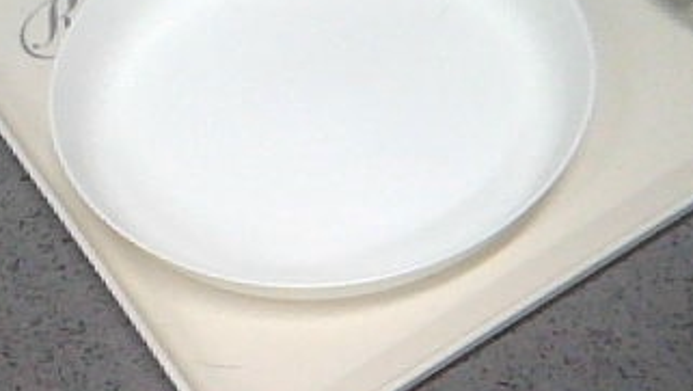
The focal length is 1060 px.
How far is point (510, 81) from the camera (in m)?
0.367
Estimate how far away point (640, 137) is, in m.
0.352
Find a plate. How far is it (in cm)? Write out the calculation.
Pixel: (316, 93)
Endpoints: (50, 95), (592, 95)
Size in pixels = 592 - 50 = 542 px
True size ≈ 18.3 cm
Distance = focal length × true size / size in pixels = 1060 × 18.3 / 542 = 35.8 cm
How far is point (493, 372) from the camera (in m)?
0.314
